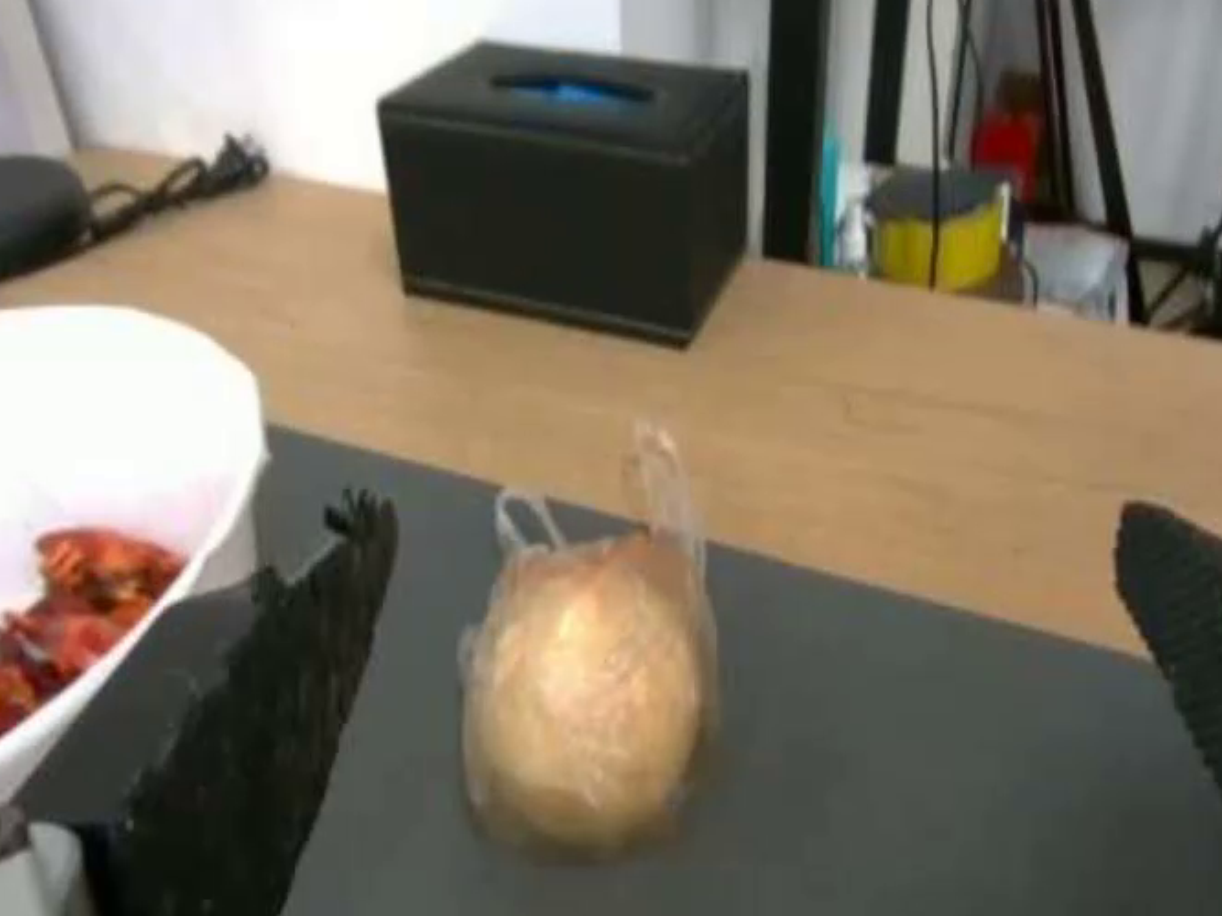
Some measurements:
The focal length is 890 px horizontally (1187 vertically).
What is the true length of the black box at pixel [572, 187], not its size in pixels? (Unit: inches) 8.8 in
